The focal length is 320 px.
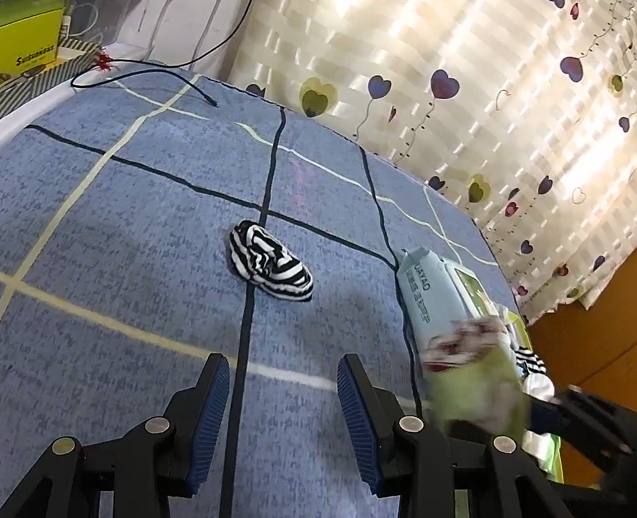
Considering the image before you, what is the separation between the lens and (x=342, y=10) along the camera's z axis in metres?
0.439

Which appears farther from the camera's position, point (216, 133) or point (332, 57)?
point (332, 57)

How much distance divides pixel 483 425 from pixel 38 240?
294 mm

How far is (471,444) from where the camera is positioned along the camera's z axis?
0.232 ft

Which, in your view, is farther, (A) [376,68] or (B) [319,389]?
(A) [376,68]

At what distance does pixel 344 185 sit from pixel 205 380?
0.386 meters

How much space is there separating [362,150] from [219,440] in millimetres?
537

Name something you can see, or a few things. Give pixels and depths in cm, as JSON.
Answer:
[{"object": "heart-print curtain", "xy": [493, 85], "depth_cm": 53.4}, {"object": "balled black-and-white striped sock", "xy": [269, 270], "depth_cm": 23.6}, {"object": "bedspread", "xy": [71, 348], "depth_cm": 14.0}]

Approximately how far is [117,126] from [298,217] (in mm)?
222

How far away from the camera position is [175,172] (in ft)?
0.916

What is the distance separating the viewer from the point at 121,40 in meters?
0.470

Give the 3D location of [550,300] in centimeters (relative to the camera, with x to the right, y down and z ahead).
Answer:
(82.5, 12.5, 91.6)

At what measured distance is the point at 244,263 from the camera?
0.235m

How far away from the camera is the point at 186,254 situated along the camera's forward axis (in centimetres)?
22.9

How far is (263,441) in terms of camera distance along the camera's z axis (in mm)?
171

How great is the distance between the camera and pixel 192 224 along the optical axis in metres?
0.251

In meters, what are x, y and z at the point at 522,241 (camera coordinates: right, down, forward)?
(0.678, -0.067, 0.919)

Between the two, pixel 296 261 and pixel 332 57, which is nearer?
pixel 296 261
